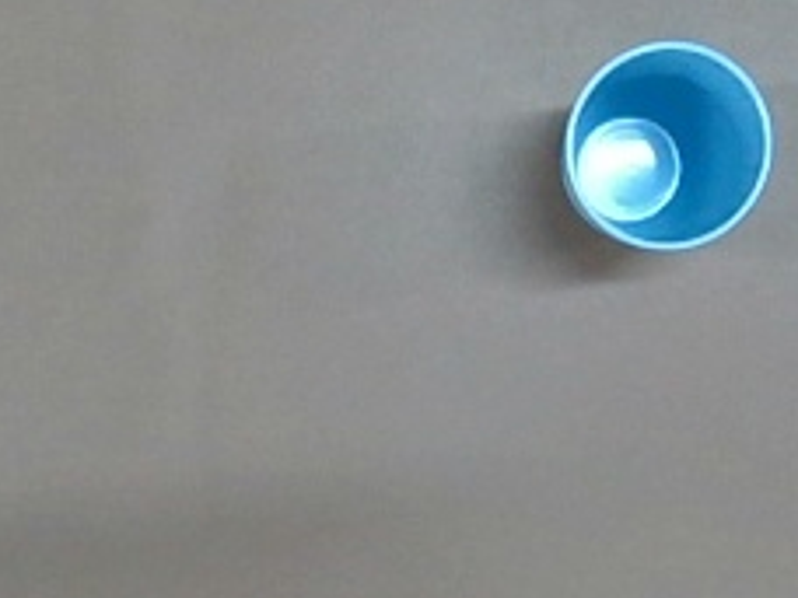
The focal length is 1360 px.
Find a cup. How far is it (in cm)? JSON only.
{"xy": [666, 155], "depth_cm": 60.7}
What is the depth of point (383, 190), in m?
0.616
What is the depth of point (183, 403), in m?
0.630
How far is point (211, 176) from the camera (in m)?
0.615
